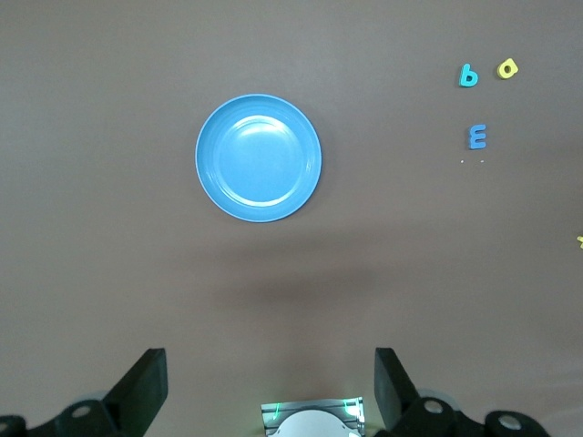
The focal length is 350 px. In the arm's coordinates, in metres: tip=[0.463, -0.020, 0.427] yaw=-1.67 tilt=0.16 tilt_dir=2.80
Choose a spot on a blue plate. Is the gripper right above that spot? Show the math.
Blue plate: pixel (258, 157)
Where the gripper would land: (297, 197)
Error right in the image: about -0.063 m
Error up in the image: about 0.066 m
Image right, in the arm's axes = (cos(yaw), sin(yaw)) = (cos(-1.67), sin(-1.67)) = (-0.099, -0.995)
Image up, in the arm's axes = (-sin(yaw), cos(yaw)) = (0.995, -0.099)
Move = error right * image right + error up * image up = -0.063 * (-0.099, -0.995) + 0.066 * (0.995, -0.099) = (0.072, 0.056) m
New position = tip + move = (0.463, -0.020) + (0.072, 0.056) = (0.535, 0.036) m
Length of the move = sqrt(0.072^2 + 0.056^2) = 0.091 m
Lined up (within 0.02 m)? 0.091 >= 0.02, so no
